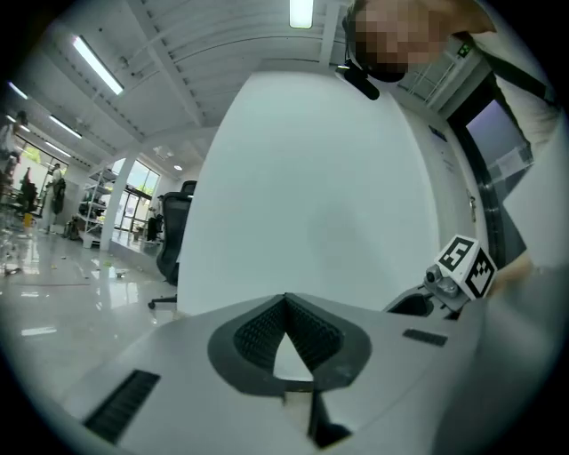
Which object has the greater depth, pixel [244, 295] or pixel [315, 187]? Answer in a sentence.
Looking at pixel [244, 295] and pixel [315, 187], the one further back is pixel [315, 187].
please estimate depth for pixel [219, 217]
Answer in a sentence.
From where the picture was taken, pixel [219, 217] is about 23.5 inches away.
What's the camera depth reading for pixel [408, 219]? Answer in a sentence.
In camera coordinates, pixel [408, 219] has a depth of 23.2 inches.
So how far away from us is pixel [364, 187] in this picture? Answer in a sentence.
From the viewpoint of this photo, pixel [364, 187] is 24.6 inches away.
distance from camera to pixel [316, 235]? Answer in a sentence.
Pixel [316, 235] lies at roughly 22.7 inches from the camera.
